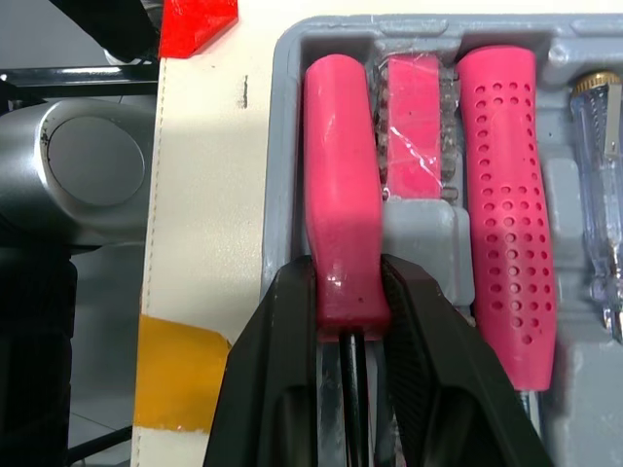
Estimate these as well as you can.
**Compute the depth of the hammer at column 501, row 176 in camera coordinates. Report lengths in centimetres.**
10.3 centimetres

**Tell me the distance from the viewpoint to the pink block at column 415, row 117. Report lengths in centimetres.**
10.9 centimetres

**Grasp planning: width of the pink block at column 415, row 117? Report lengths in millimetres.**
16 millimetres

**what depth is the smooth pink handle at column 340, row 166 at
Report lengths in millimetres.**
100 millimetres

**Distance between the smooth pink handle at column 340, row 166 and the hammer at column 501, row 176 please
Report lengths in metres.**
0.045 metres

